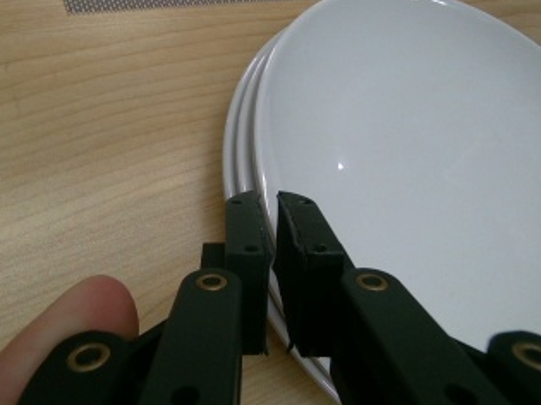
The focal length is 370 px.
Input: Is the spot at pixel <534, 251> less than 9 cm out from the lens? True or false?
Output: False.
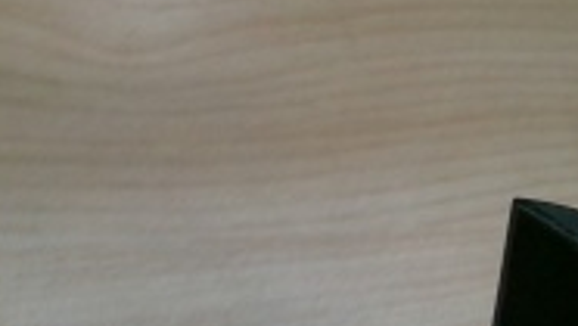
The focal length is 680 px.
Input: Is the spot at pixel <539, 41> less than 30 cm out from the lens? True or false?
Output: True.
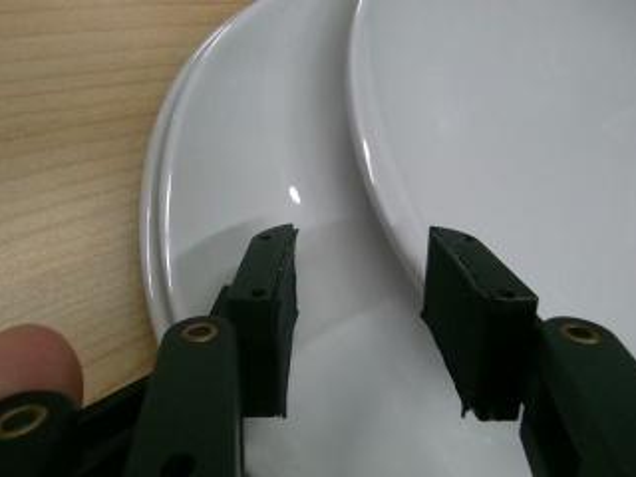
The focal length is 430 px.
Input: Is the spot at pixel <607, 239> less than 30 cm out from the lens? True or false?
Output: True.
